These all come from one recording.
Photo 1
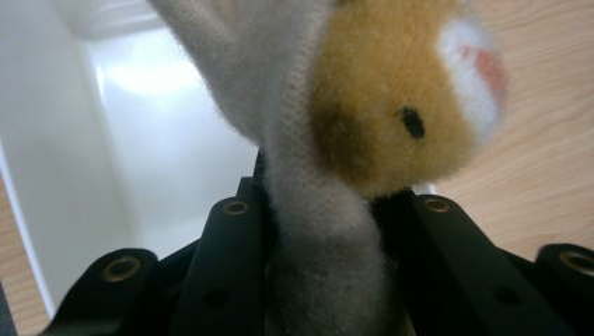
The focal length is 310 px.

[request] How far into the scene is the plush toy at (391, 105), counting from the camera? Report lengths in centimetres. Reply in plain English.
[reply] About 6.3 cm.
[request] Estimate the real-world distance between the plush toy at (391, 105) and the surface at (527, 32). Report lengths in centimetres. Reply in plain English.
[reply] The distance is about 34.4 cm.
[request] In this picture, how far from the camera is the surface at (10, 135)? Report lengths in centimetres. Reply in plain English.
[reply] Maybe 16.2 cm.
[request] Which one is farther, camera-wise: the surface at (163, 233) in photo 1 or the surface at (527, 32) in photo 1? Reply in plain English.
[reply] The farther one is the surface at (527, 32) in photo 1.
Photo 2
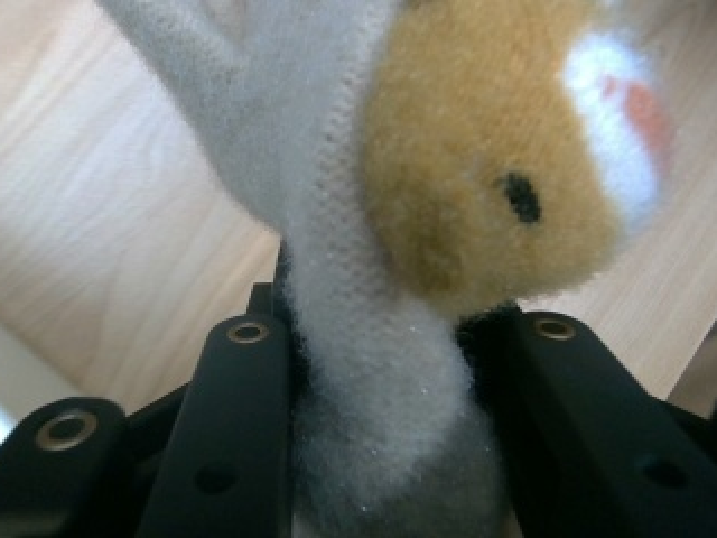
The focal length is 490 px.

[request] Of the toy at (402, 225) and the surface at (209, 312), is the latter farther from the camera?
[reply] Yep.
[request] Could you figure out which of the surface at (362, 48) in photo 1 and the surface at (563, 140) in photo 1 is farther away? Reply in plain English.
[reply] The surface at (563, 140) in photo 1 is more distant.
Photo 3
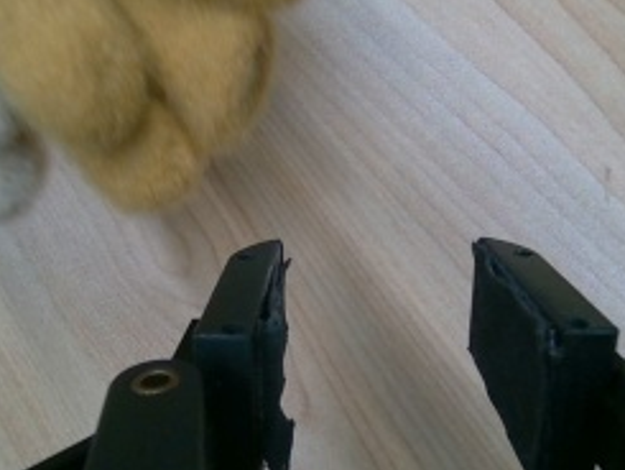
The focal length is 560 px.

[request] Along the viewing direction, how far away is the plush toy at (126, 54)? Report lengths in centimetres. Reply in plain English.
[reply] Its depth is about 8.9 cm.
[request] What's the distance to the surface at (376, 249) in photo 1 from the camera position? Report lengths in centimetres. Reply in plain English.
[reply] 7.7 cm.
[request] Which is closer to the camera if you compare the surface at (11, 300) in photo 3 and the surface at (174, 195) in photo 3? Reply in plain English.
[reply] Should be the surface at (174, 195) in photo 3.
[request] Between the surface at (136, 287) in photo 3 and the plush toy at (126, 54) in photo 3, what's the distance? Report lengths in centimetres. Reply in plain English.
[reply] They're about 7.7 cm apart.
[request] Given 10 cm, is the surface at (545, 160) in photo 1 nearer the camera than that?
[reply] Nope.
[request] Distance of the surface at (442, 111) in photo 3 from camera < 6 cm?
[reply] Nope.
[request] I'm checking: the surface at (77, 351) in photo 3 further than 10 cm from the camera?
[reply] Yep.
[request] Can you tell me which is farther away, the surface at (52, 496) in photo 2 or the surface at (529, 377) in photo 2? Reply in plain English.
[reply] It would be the surface at (529, 377) in photo 2.
